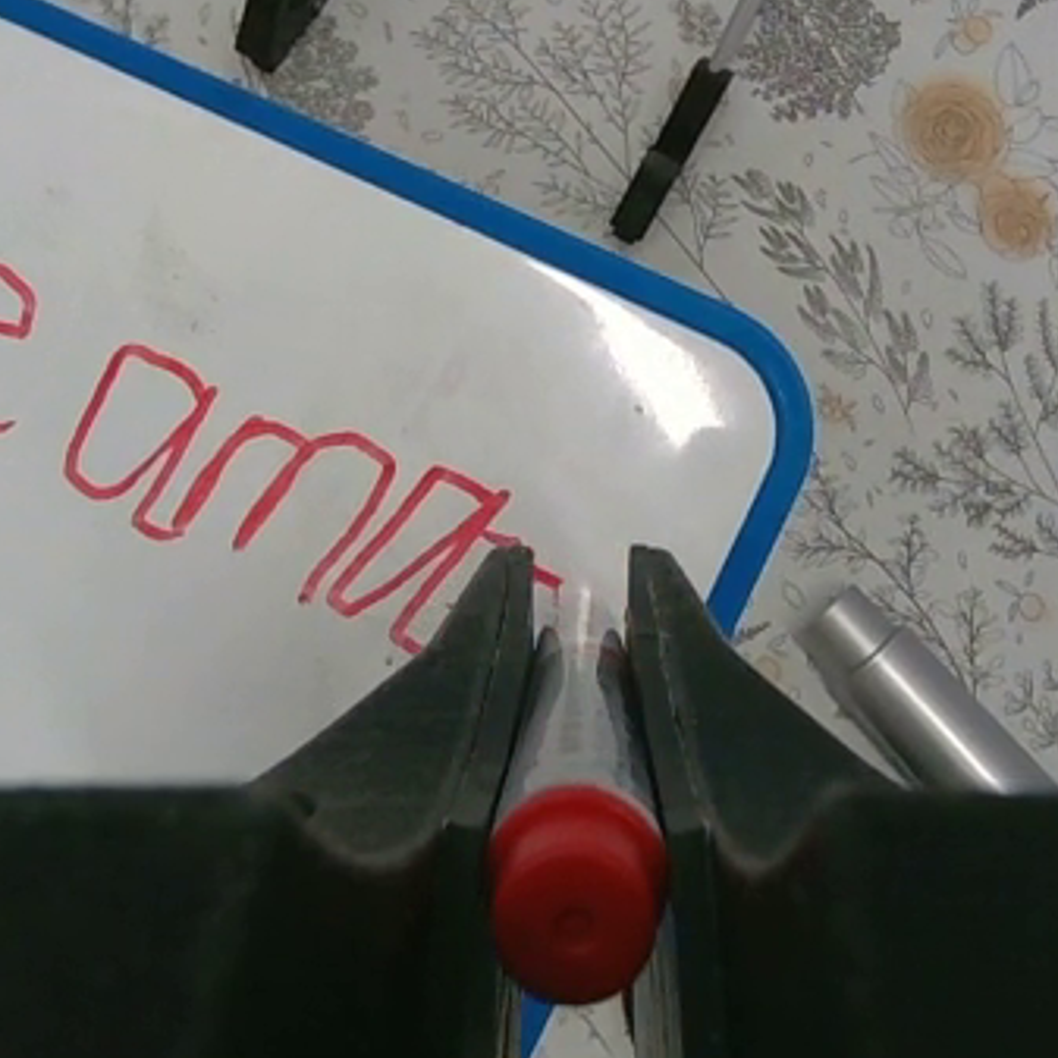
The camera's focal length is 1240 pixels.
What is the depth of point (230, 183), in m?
0.209
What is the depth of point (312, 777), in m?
0.083
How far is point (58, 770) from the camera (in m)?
0.213
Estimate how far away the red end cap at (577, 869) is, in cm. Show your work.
Physical span ≈ 1.2 cm
Edge pixels: (577, 786), (577, 1003)
Span in pixels = 1003 - 786 = 217 px
Distance = focal length × physical span / span in pixels = 1240 × 1.2 / 217 = 6.9 cm
